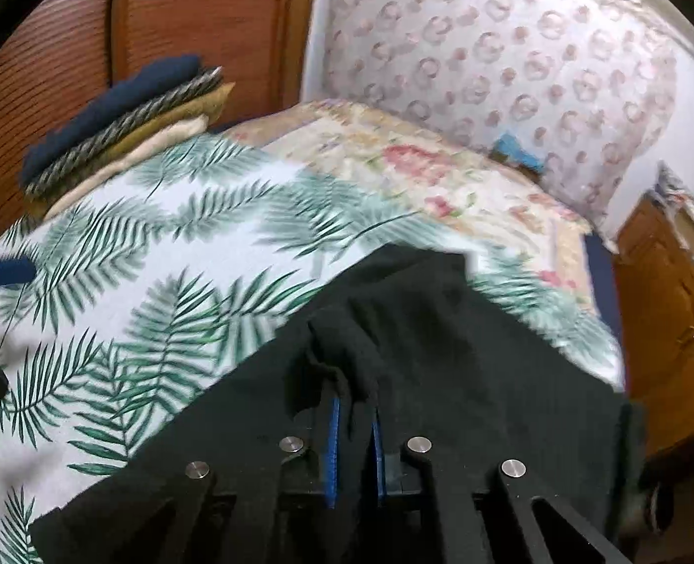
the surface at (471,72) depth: 4.9 ft.
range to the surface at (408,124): 4.7 ft.
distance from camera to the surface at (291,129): 3.7 ft.
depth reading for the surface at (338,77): 6.3 ft.
